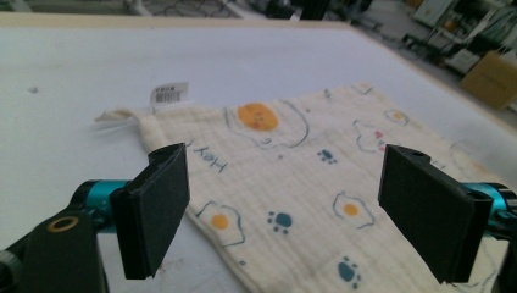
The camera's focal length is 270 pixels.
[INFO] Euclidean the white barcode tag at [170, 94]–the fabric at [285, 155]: 4 inches
